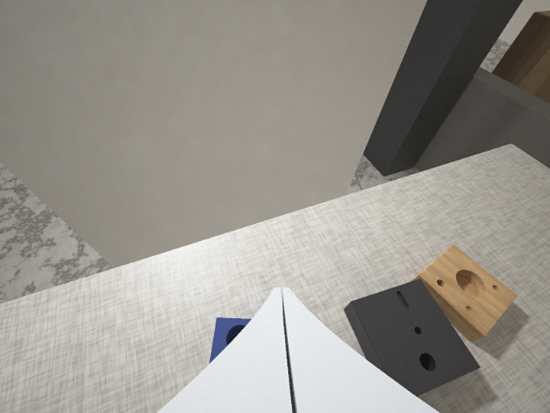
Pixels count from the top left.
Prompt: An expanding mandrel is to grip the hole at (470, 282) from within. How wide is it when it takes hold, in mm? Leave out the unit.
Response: 32

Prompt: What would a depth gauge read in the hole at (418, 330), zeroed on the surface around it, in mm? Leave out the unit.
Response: 10

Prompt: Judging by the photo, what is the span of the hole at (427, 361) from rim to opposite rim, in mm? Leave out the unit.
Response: 15

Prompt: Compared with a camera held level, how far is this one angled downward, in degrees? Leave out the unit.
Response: 52

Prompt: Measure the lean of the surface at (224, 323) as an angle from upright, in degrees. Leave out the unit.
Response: 90

